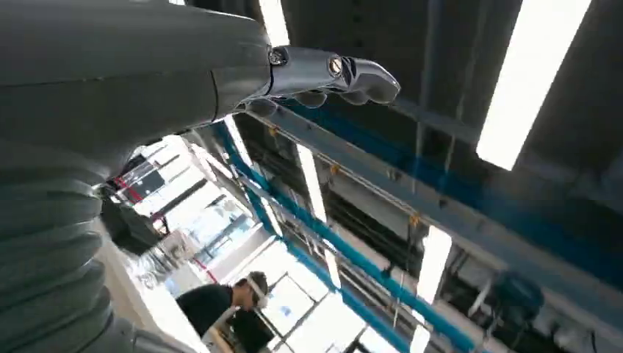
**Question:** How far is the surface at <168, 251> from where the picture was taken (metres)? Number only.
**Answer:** 0.60

